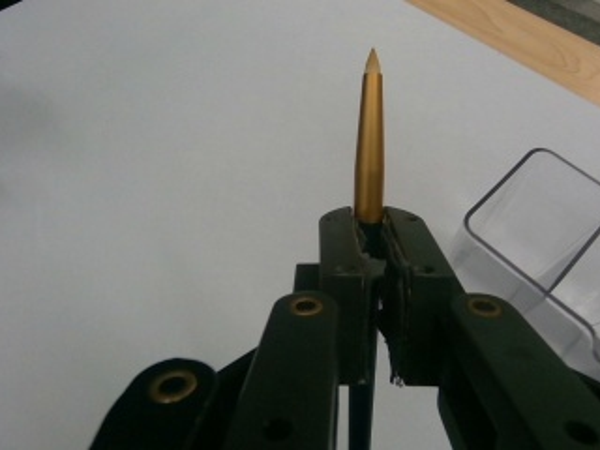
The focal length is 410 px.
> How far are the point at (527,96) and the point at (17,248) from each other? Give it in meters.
Looks like 0.407 m.
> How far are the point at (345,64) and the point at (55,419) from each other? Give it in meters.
Looks like 0.332 m.
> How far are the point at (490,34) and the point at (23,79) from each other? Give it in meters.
Looks like 0.441 m.
